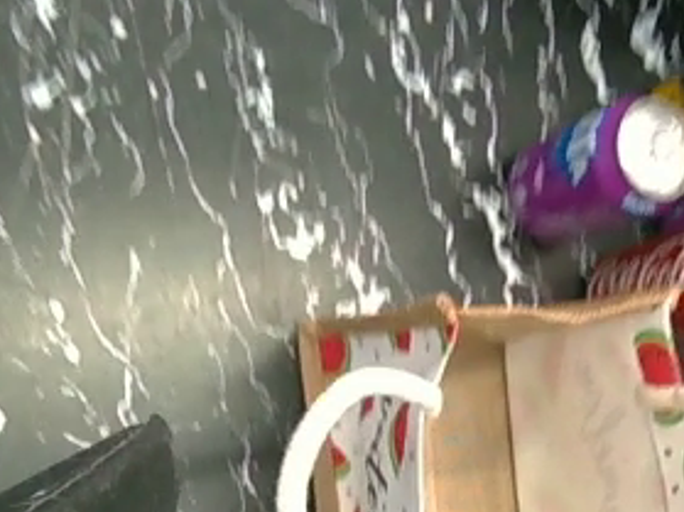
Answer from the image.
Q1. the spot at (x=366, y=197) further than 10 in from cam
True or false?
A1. True.

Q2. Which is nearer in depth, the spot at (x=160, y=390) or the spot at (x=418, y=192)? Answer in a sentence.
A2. Between the spot at (x=160, y=390) and the spot at (x=418, y=192), the lens is nearest to the spot at (x=160, y=390).

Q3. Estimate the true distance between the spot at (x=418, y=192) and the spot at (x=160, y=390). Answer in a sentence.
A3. The direct distance between the spot at (x=418, y=192) and the spot at (x=160, y=390) works out to 7.5 in.

